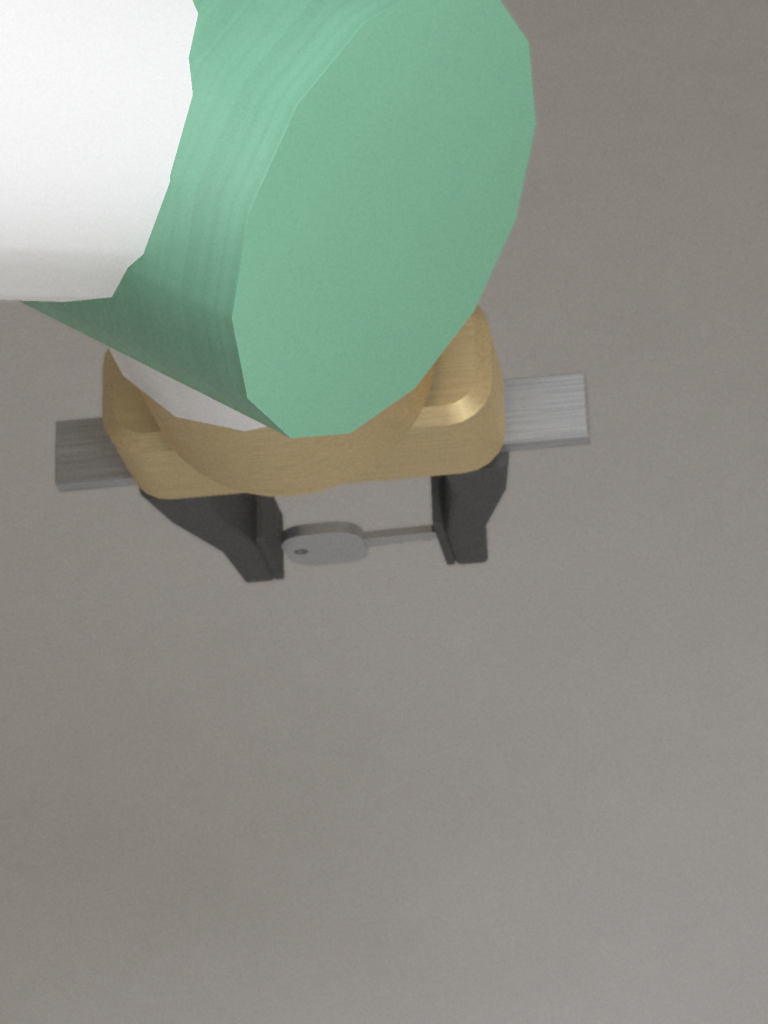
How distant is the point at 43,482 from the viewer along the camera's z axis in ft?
4.793

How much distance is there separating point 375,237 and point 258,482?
0.121 metres

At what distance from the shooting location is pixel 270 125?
561 millimetres

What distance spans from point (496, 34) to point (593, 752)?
29.39 inches

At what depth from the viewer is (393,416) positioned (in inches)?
27.69

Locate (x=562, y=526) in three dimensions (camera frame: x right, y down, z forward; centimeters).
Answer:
(8.4, 0.7, 145.0)

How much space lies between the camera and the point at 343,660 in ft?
4.475

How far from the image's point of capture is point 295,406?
23.67 inches

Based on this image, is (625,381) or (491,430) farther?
(625,381)

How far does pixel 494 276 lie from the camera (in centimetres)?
162.4

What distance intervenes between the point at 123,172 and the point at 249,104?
27mm

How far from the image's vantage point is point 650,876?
126.1cm

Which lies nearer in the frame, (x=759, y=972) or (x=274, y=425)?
(x=274, y=425)

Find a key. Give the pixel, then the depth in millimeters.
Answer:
[343,541], 828 millimeters

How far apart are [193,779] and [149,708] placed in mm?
50

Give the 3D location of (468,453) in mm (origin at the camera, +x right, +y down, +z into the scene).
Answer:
(20, -14, 739)

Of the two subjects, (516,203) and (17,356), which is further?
(17,356)

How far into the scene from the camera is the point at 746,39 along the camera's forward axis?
1.848 m
